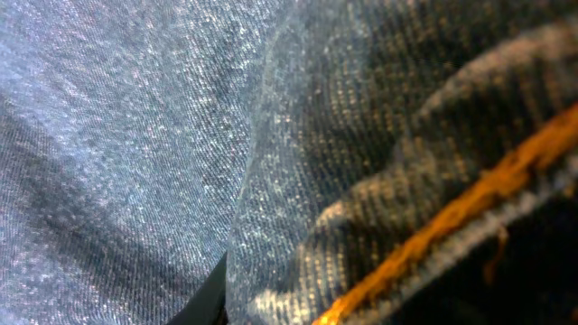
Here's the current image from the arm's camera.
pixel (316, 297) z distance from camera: 2.2 in.
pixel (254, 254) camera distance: 2.6 in.
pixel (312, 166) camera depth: 2.5 in.
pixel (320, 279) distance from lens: 2.2 in.
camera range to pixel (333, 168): 2.5 in.
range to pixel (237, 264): 2.6 in.
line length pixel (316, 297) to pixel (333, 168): 1.0 in.
